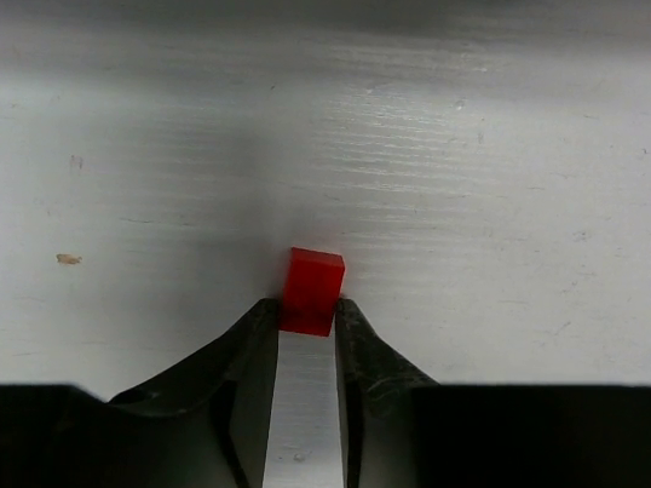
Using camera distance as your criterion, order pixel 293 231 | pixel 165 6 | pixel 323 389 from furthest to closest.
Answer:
pixel 323 389
pixel 293 231
pixel 165 6

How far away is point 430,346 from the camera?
160mm

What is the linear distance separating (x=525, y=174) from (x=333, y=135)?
0.193ft

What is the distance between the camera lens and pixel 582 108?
0.136 metres

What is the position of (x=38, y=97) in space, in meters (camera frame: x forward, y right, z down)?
(0.123, -0.075, -0.038)

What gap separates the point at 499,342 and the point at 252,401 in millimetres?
94

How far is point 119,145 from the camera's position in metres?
0.129

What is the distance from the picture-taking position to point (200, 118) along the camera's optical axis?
0.422ft

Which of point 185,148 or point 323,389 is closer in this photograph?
point 185,148

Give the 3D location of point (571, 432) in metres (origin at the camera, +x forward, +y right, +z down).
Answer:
(0.032, 0.017, 0.013)

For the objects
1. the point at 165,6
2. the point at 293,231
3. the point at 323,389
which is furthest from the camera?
the point at 323,389

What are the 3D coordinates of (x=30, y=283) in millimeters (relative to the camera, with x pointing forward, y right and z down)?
(141, -88, 12)

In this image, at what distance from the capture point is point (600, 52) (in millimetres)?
131

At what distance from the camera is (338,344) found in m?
0.143

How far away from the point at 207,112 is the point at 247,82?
0.013 metres

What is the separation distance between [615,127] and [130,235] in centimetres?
14.5

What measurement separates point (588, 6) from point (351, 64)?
0.213ft

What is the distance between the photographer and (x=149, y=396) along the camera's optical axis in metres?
0.072

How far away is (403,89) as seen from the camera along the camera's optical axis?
0.428 feet

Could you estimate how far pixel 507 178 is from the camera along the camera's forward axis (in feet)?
0.465

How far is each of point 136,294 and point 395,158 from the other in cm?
8.8

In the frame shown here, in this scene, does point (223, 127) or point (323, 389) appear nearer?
point (223, 127)
